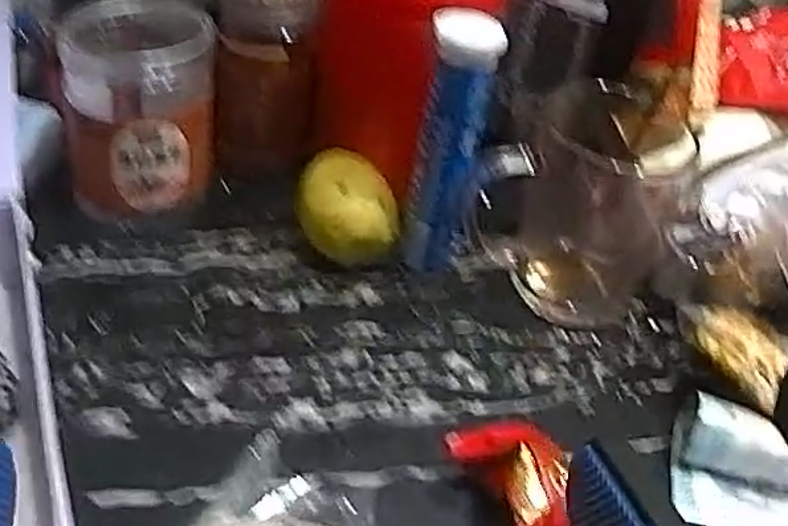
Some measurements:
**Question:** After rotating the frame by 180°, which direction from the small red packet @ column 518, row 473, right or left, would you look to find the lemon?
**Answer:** right

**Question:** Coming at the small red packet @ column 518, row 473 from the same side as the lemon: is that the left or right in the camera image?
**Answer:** left

